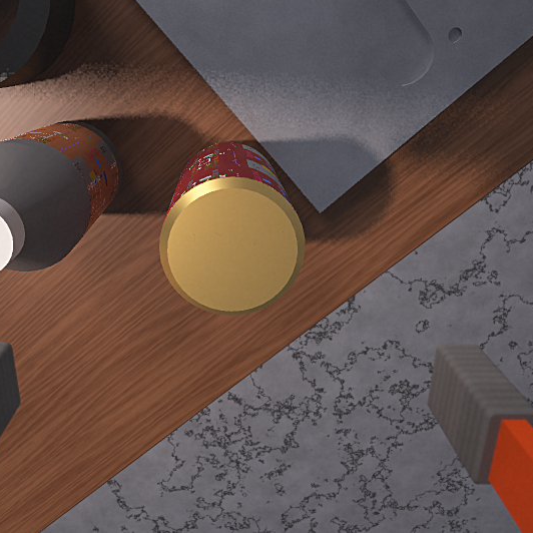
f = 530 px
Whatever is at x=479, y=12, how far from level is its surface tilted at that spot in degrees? 0
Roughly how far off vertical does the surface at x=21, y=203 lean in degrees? 30
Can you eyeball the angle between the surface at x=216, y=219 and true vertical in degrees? 90
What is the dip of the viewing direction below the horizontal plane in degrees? 69
